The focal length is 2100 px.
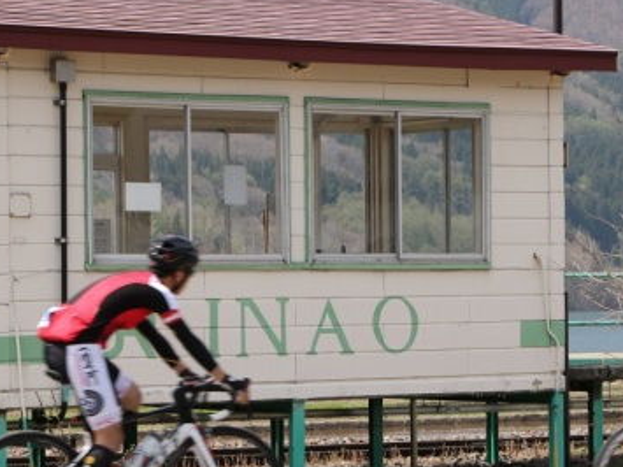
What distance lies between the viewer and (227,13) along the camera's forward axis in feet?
61.2

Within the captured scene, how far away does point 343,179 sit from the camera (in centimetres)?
1866

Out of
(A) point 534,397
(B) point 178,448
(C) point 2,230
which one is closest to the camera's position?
(B) point 178,448

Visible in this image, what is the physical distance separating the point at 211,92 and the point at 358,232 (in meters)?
2.06

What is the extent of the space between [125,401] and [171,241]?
858 mm

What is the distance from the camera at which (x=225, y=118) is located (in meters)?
18.0

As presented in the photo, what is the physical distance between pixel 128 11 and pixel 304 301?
2.88 m

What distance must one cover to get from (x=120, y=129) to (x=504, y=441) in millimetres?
10593

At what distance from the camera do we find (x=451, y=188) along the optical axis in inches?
749

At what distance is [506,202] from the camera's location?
1895cm

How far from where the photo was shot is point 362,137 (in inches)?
744

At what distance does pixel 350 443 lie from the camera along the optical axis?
86.3 ft

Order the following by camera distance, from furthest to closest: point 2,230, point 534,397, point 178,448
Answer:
point 534,397, point 2,230, point 178,448

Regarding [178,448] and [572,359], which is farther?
[572,359]

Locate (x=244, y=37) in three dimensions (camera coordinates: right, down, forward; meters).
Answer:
(-0.55, -1.62, 17.48)

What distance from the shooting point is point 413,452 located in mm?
22478

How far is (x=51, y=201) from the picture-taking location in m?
16.9

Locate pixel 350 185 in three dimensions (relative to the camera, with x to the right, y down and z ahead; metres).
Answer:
(0.35, -0.43, 18.86)

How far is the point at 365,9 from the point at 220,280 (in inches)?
143

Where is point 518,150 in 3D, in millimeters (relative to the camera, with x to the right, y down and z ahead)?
(1875, -755, 19009)

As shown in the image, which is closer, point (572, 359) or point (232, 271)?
point (232, 271)

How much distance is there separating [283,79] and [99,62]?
1.69 metres

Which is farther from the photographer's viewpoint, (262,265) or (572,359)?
(572,359)
